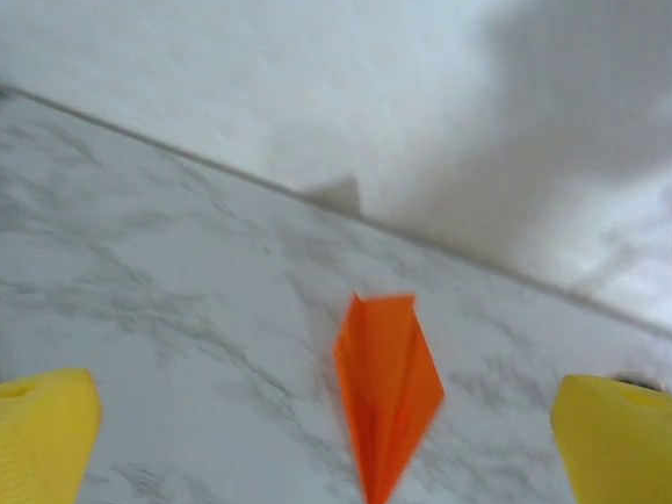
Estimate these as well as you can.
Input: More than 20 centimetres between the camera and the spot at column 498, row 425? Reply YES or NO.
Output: YES
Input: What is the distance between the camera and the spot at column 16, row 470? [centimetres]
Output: around 6.9 centimetres
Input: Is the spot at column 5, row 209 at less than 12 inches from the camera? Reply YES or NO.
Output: NO
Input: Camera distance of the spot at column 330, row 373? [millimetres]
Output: around 422 millimetres
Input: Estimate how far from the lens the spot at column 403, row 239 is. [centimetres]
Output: around 56.5 centimetres
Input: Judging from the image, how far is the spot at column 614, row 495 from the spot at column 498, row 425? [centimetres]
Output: around 40.9 centimetres
